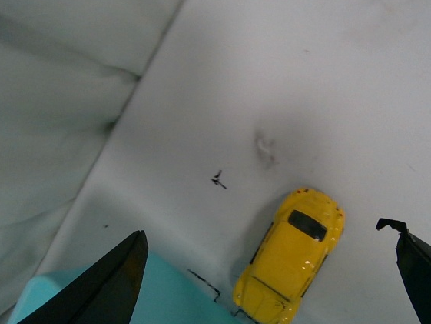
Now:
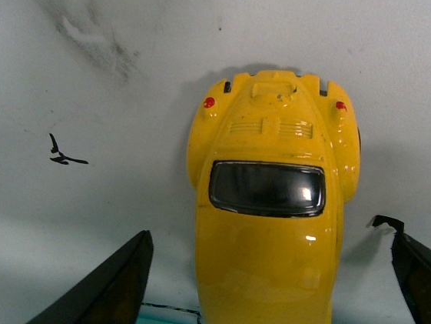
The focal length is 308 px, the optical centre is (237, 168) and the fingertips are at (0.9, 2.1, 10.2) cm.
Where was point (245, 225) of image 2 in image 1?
[295, 232]
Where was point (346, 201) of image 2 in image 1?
[328, 251]
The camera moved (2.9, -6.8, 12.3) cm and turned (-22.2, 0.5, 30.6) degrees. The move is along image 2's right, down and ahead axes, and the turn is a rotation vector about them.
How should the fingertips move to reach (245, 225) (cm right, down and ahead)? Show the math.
In image 1: (295, 232)
Lens distortion: small
Corrected for the turn = (295, 232) rotated by (22.2, -0.5, -30.6) degrees = (286, 78)
Shift in y = 78 - 225 = -147 px
Pixels from centre = 78 - 168 = -90 px
Depth = (focal length * move down - pixels from centre * move ahead) / shift = (308 * (-6.8) - (-90) * 12.3) / (-147) = (-2094.4 - (-1107)) / (-147) = -987.4 / (-147) = 6.7 cm
Right of the camera = (x - centre x) * depth / focal length = (245 - 237) * 6.7 / 308 = 0.2 cm
Down from the camera = (y - centre y) * depth / focal length = (225 - 168) * 6.7 / 308 = 1.2 cm
Offset = (right, down, depth) - fingertips = (0.2, 1.2, 6.7) - (0.9, 2.1, 10.2) = (-0.7, -0.9, -3.5) cm
Would closing now pinch that exact spot? no
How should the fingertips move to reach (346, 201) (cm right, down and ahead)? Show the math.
In image 1: (328, 251)
Lens distortion: small
Corrected for the turn = (328, 251) rotated by (22.2, -0.5, -30.6) degrees = (323, 78)
Shift in y = 78 - 201 = -123 px
Pixels from centre = 78 - 168 = -90 px
Depth = (focal length * move down - pixels from centre * move ahead) / shift = (308 * (-6.8) - (-90) * 12.3) / (-123) = (-2094.4 - (-1107)) / (-123) = -987.4 / (-123) = 8.0 cm
Right of the camera = (x - centre x) * depth / focal length = (346 - 237) * 8.0 / 308 = 2.8 cm
Down from the camera = (y - centre y) * depth / focal length = (201 - 168) * 8.0 / 308 = 0.9 cm
Offset = (right, down, depth) - fingertips = (2.8, 0.9, 8.0) - (0.9, 2.1, 10.2) = (1.9, -1.2, -2.2) cm
Would closing now pinch that exact spot? no
